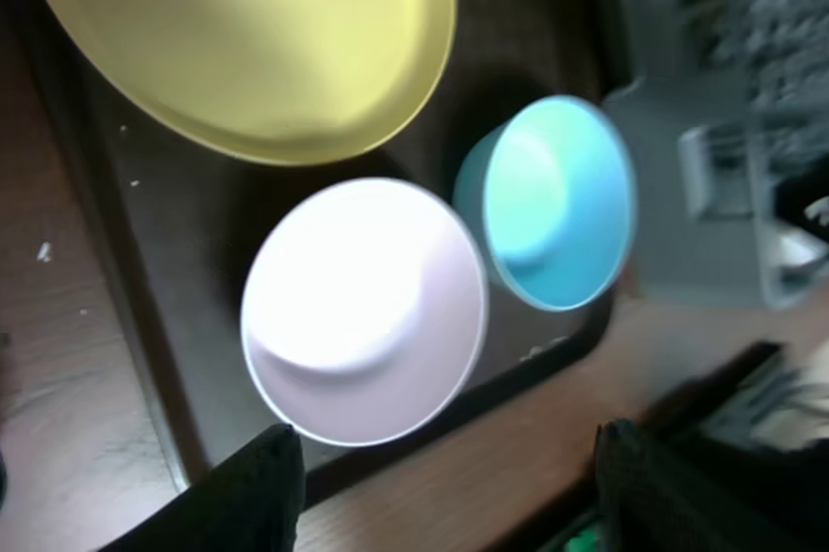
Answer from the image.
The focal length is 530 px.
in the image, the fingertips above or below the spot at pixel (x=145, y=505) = above
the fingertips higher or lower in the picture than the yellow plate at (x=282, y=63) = lower
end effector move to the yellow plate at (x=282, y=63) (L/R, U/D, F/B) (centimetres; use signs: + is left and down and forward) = [8, -5, 19]
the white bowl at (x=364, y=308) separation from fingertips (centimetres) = 19
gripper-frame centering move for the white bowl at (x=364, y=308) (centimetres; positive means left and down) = [4, 7]
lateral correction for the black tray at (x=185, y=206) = left
